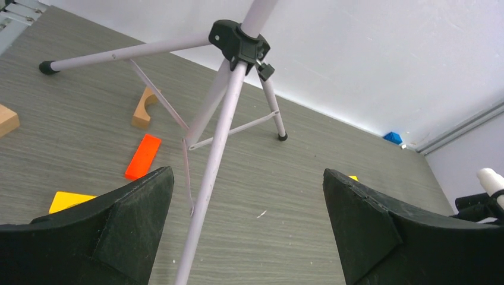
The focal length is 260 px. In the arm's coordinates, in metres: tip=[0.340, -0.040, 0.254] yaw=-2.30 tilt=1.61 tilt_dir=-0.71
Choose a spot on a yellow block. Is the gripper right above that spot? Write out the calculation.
Yellow block: at (67, 199)
Spot straight below the gripper: (156, 277)
Offset right in the picture ≈ -0.120 m
Offset up in the picture ≈ 0.059 m
Picture right, in the arm's axes = (cos(yaw), sin(yaw)) = (cos(-2.30), sin(-2.30)) = (-0.666, -0.746)
Picture up, in the arm's axes = (-sin(yaw), cos(yaw)) = (0.746, -0.666)
Move = offset right * picture right + offset up * picture up = -0.120 * (-0.666, -0.746) + 0.059 * (0.746, -0.666) = (0.124, 0.050) m
Target = tip + move = (0.340, -0.040) + (0.124, 0.050) = (0.464, 0.010) m
Distance to move = sqrt(0.124^2 + 0.050^2) = 0.134 m
Lined up (within 0.02 m)? 0.134 >= 0.02, so no
